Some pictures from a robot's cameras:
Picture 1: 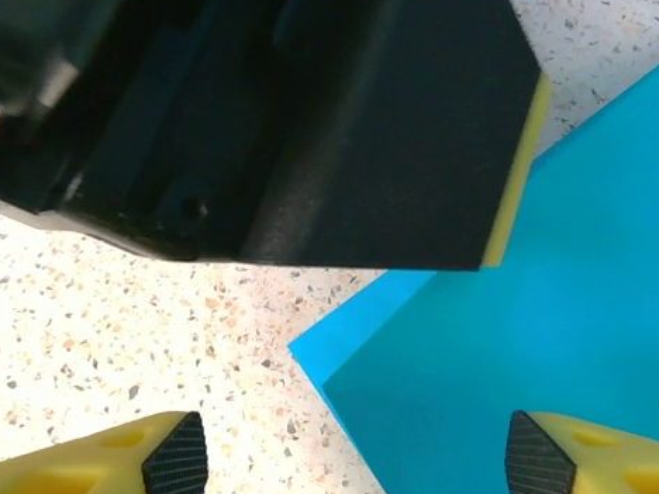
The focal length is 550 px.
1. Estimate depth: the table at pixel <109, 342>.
about 205 millimetres
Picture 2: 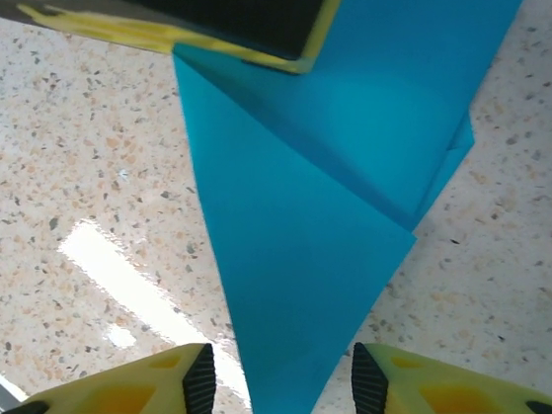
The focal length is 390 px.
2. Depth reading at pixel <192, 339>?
about 147 millimetres
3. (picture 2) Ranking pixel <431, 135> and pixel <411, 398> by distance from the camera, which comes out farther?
pixel <431, 135>
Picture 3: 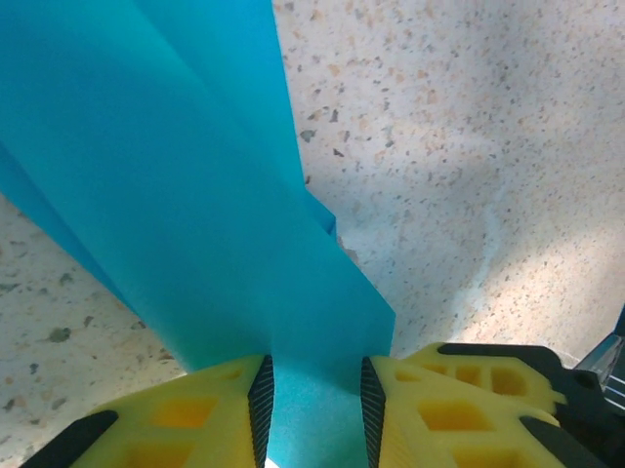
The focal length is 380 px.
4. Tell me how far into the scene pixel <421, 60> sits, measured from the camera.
about 115 millimetres
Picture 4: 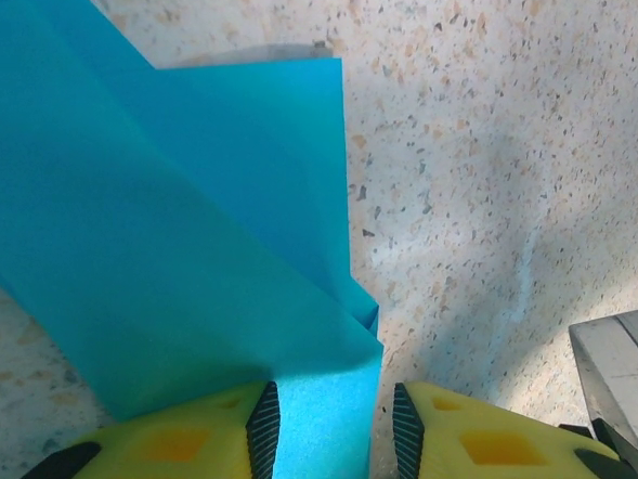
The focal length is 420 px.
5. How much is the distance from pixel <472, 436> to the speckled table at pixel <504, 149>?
about 87 millimetres
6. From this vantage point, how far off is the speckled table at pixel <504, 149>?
about 123 millimetres
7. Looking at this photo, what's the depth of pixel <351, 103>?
about 84 millimetres
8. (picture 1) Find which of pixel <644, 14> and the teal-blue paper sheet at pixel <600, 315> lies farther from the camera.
pixel <644, 14>
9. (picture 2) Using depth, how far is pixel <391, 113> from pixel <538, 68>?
about 54 millimetres
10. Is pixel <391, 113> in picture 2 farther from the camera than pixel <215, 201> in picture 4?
yes
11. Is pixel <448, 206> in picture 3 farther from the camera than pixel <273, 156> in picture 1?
yes
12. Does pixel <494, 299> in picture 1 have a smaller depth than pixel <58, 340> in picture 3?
no
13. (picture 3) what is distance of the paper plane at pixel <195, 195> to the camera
about 76 millimetres
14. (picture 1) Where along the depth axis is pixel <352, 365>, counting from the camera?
about 186 millimetres
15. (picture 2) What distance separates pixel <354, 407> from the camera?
about 139 millimetres
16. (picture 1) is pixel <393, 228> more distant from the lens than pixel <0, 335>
no
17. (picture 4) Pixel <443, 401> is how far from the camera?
about 77 millimetres
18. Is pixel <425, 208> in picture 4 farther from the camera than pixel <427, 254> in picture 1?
yes
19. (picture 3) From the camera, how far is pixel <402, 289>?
about 147 millimetres
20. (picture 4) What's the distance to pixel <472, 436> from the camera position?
about 67 millimetres
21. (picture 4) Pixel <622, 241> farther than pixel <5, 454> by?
about 156 millimetres
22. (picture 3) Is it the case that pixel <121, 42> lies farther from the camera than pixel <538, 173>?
no
